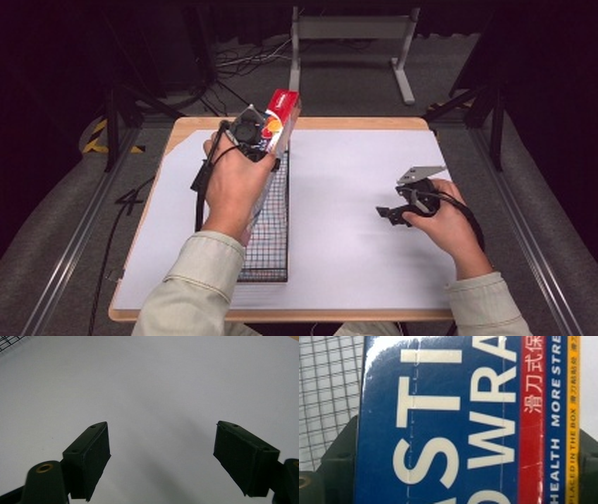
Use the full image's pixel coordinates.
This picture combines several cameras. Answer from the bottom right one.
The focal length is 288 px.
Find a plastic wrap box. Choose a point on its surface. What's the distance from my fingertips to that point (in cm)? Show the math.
Where the fingertips would meet: at (450, 429), depth ≈ 10.8 cm
Plastic wrap box: at (462, 447), depth ≈ 7.1 cm
Ahead = object depth - fingertip depth = 7.1 - 10.8 = -3.7 cm
Right of the fingertips ≈ 0.1 cm
Down from the fingertips ≈ 0.6 cm
Straight-line distance = √(ahead² + right² + down²) = √((-3.7)² + 0.1² + 0.6²) = 3.7 cm
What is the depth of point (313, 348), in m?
0.281
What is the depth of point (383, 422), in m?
0.073
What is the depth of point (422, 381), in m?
0.073
